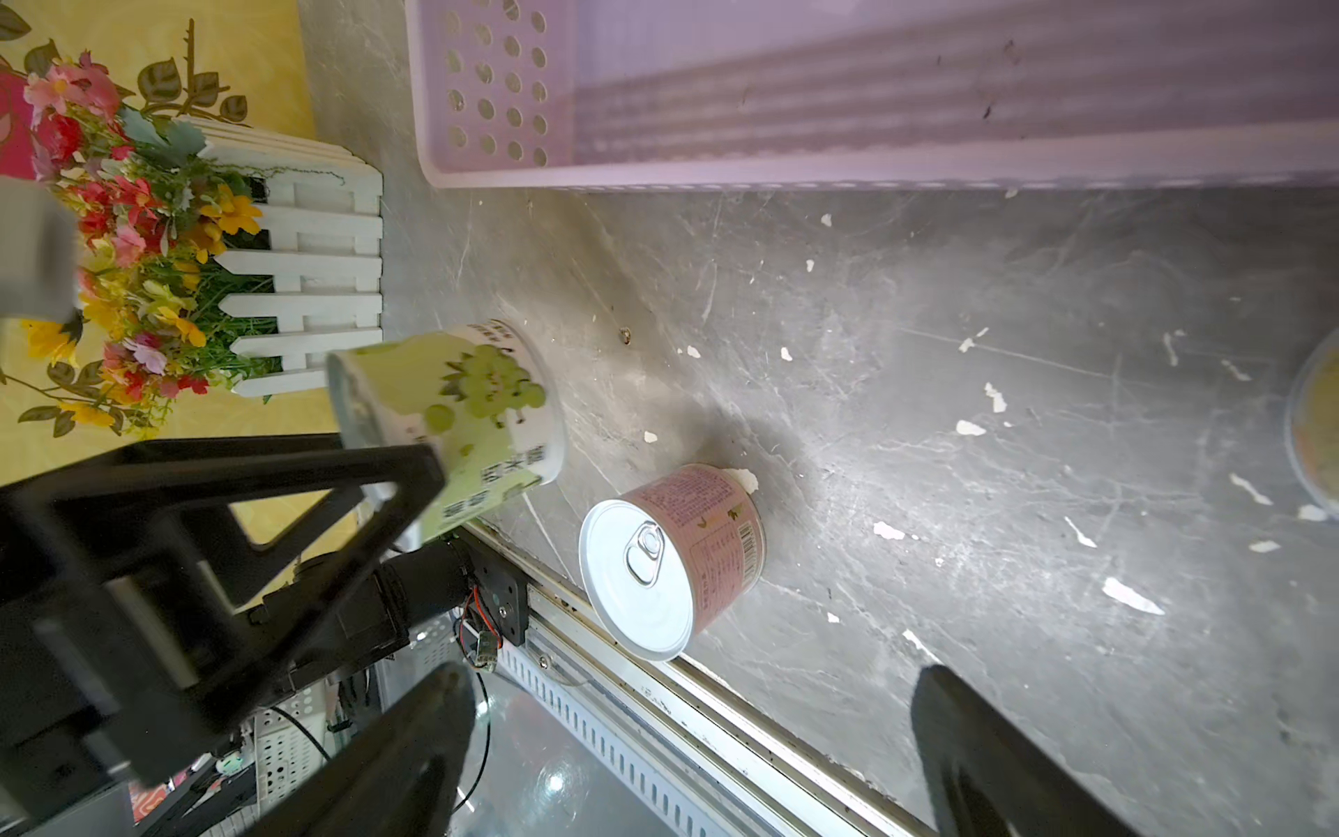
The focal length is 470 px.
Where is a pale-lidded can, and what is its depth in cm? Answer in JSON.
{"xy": [453, 390], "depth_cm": 17.0}
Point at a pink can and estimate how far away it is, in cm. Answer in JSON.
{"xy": [671, 542], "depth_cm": 20.7}
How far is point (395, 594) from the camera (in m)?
0.397
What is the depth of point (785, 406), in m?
0.227
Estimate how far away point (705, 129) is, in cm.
22.5
